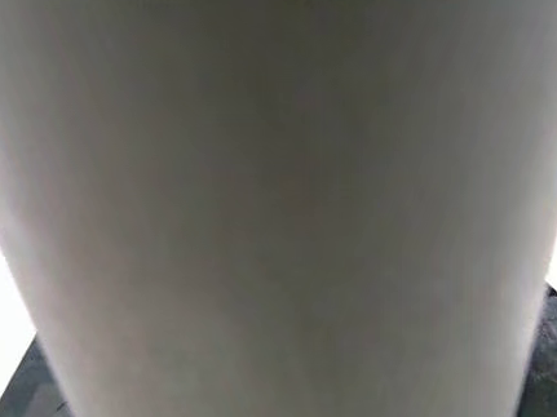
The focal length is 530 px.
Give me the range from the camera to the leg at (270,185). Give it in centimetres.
Approx. 4.1 centimetres.
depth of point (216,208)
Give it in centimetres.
Approx. 4.2 centimetres.
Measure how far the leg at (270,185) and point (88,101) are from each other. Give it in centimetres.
Approx. 1.5 centimetres.
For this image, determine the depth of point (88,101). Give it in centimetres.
Approx. 3.9 centimetres.
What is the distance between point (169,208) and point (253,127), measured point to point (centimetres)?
Approx. 0.9 centimetres.
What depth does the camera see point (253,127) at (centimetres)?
Approx. 3.9 centimetres.
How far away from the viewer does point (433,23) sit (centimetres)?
Approx. 3.7 centimetres.
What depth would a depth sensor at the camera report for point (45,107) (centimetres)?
Approx. 4.0 centimetres.
